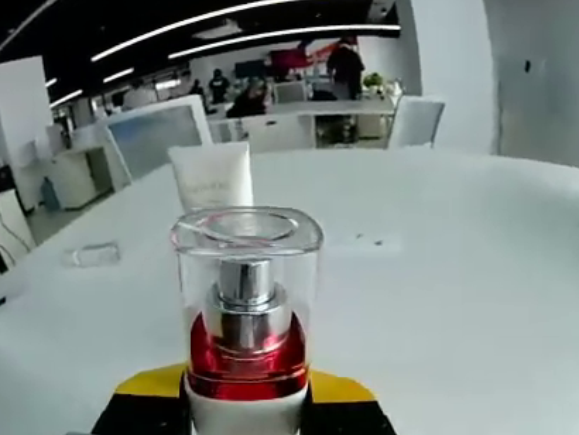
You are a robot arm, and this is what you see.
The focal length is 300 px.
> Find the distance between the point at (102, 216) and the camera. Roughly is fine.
618 mm.
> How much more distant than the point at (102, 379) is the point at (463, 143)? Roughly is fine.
2110 mm.
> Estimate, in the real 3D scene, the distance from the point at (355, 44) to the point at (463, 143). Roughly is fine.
3606 mm.
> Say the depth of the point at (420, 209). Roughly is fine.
495 mm.
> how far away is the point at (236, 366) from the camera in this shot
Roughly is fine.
73 mm.
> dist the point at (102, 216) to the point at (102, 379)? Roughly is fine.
514 mm.
